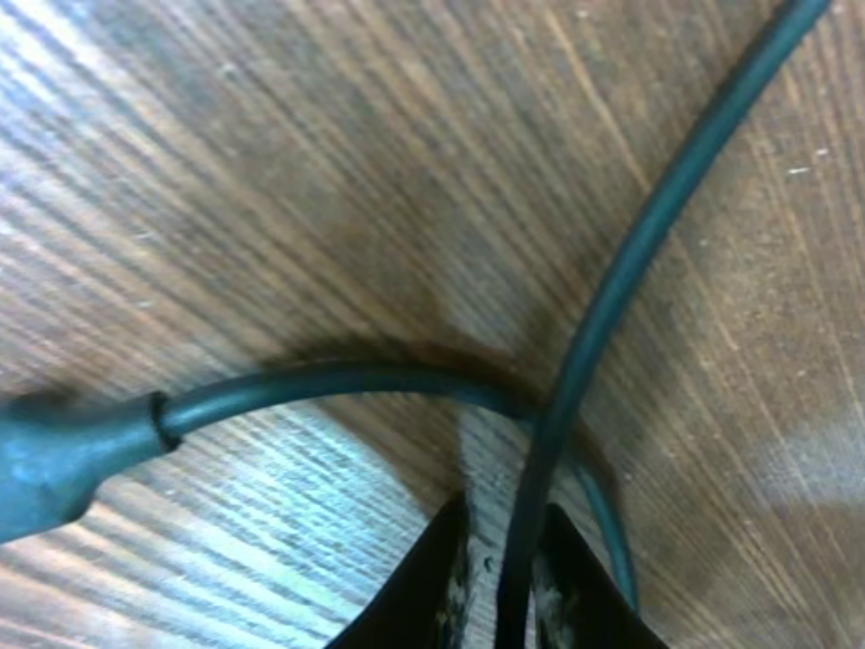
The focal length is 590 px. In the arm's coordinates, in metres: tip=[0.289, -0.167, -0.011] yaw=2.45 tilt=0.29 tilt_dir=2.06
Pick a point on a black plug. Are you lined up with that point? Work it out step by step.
Black plug: pixel (24, 458)
Going straight down, the gripper lands at: (501, 533)
Error right in the image ≈ -0.057 m
Error up in the image ≈ 0.031 m
Image right, in the arm's axes = (cos(yaw), sin(yaw)) = (cos(2.45), sin(2.45)) = (-0.770, 0.638)
Image up, in the arm's axes = (-sin(yaw), cos(yaw)) = (-0.638, -0.770)
Move = error right × image right + error up × image up = -0.057 × (-0.770, 0.638) + 0.031 × (-0.638, -0.770) = (0.024, -0.060) m
Target = tip + move = (0.289, -0.167) + (0.024, -0.060) = (0.313, -0.227) m
Length of the move = √(0.024² + (-0.060)²) = 0.065 m
Lined up (within 0.02 m)? 0.065 ≥ 0.02, so no
